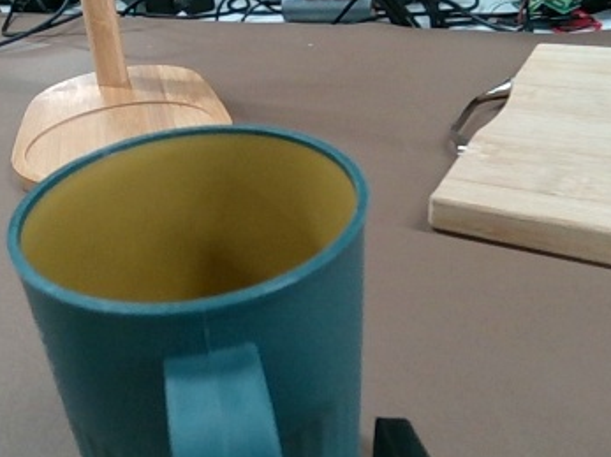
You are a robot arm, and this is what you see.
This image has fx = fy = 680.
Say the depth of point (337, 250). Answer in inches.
~5.4 in

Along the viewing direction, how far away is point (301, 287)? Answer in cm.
~13.0 cm

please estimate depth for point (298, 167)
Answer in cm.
~18.1 cm

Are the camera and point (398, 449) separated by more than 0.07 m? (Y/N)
Y

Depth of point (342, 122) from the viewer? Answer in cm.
~43.6 cm

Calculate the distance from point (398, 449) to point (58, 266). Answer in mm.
~91 mm

